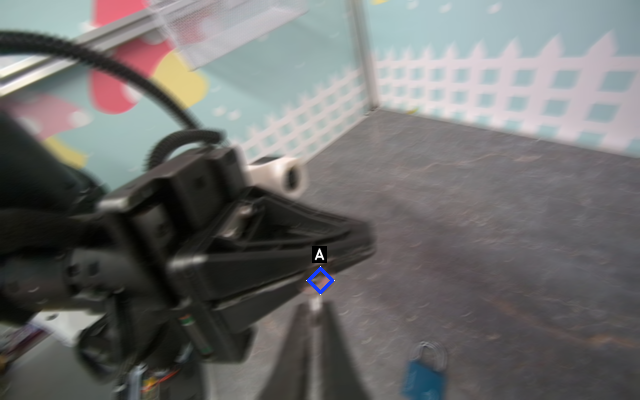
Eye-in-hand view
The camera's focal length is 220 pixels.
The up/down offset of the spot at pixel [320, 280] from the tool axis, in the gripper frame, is 0.5 centimeters up.
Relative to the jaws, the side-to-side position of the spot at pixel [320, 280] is 0.4 centimeters to the right.
